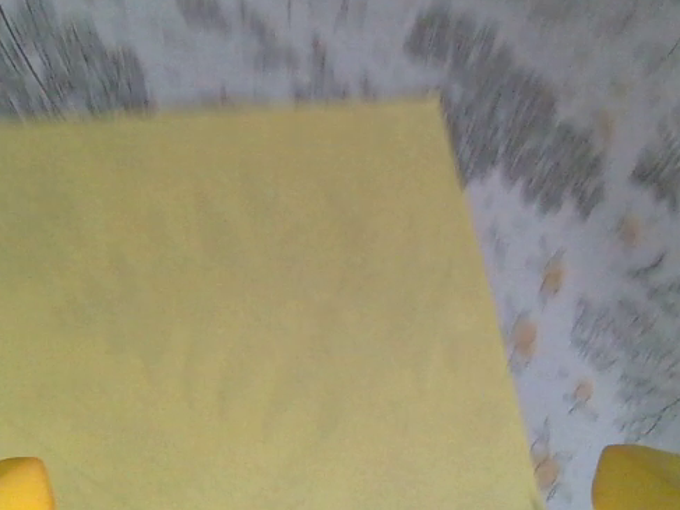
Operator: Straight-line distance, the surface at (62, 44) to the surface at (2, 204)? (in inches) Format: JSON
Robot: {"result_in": 2.4}
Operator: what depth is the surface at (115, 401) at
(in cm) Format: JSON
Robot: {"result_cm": 16.8}
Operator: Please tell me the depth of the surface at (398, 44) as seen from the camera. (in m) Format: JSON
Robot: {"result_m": 0.249}
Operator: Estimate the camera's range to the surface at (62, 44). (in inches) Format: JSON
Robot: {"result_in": 7.2}
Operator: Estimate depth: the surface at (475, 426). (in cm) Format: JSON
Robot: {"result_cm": 22.6}
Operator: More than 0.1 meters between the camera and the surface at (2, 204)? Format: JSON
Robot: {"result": true}
